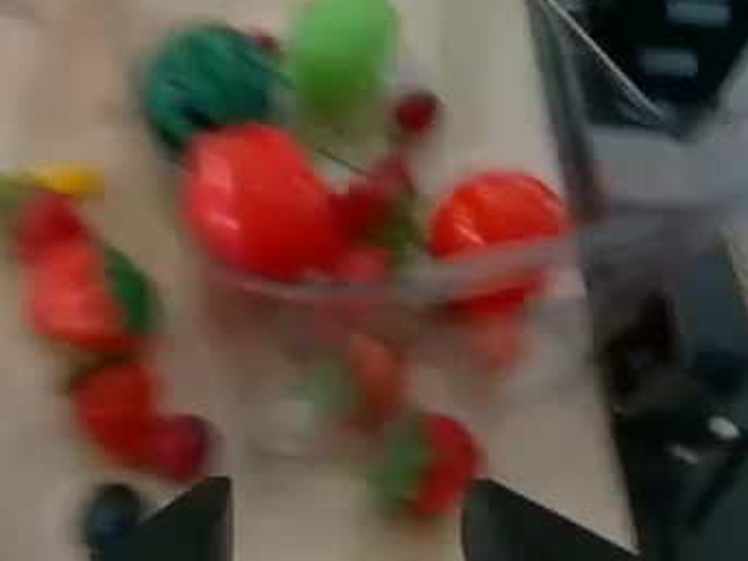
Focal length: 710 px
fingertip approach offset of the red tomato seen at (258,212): 6 in
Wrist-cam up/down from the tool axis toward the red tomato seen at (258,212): up
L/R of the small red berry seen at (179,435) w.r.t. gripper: left
